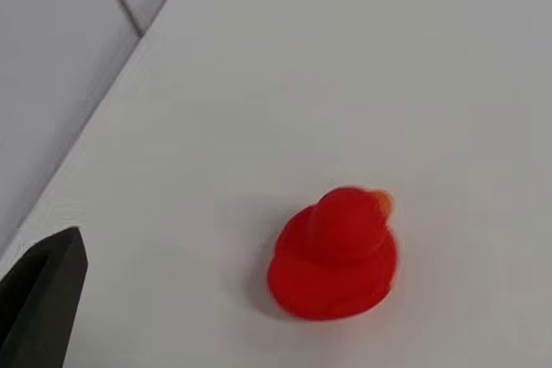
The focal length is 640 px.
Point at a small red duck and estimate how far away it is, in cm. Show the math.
Position in the image: (332, 266)
Opposite edges: (332, 190), (332, 318)
Apparent size = 318 − 190 = 128 px
Real size ≈ 4.5 cm
Distance from the camera = focal length × real size / apparent size = 640 × 4.5 / 128 = 22.5 cm
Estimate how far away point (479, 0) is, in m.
0.283
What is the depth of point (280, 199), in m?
0.267
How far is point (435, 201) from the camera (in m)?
0.254
